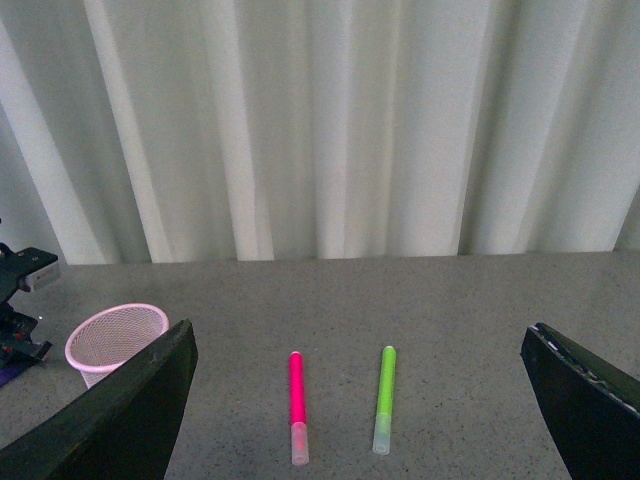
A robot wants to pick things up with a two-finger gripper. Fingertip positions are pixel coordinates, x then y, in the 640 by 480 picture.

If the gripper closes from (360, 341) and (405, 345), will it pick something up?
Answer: No

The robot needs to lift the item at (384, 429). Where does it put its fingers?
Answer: [[367, 389], [403, 395]]

